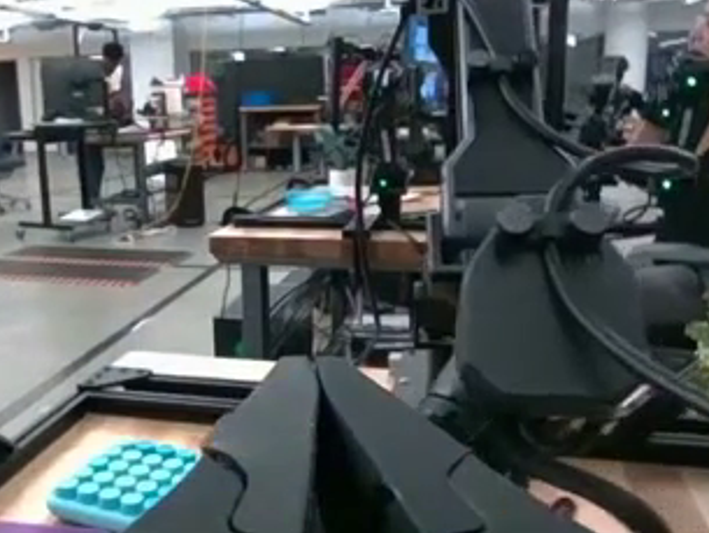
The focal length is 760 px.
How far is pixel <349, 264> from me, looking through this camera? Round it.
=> 1.8 m
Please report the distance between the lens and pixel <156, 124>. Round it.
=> 5.5 m
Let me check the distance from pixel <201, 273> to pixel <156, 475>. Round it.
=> 4.2 m
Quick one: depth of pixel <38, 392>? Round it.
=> 3.0 m
